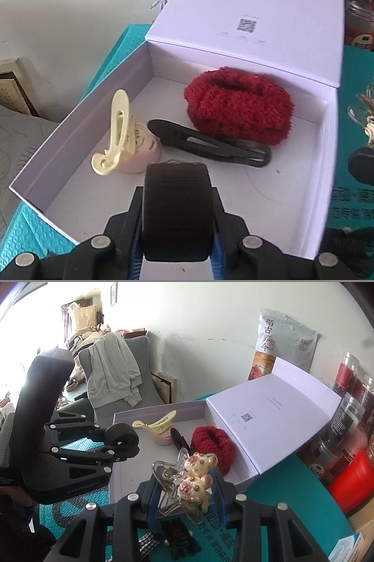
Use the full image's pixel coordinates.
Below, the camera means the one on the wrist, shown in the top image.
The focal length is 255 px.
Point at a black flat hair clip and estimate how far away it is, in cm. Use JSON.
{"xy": [209, 144], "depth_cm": 27.1}
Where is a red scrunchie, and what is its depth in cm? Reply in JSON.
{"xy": [238, 106], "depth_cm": 25.0}
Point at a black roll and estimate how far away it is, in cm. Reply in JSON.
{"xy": [178, 212], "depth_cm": 8.8}
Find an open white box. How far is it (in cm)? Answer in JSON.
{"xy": [325, 173], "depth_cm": 20.1}
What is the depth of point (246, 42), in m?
0.289
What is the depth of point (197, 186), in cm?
9.5
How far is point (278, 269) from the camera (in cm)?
6.1
